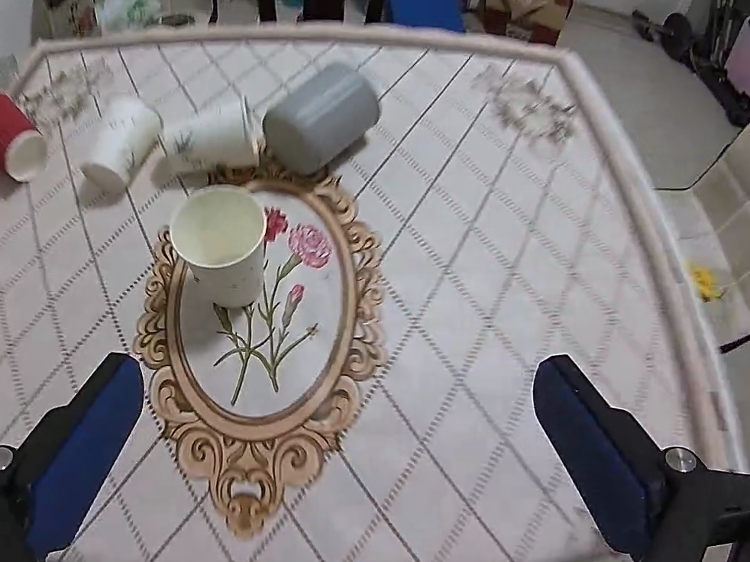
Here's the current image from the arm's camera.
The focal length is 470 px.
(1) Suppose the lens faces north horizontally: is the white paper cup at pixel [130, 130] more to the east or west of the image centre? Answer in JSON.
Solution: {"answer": "west"}
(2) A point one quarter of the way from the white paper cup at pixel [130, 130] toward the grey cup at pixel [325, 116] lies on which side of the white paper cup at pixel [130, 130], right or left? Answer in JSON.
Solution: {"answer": "right"}
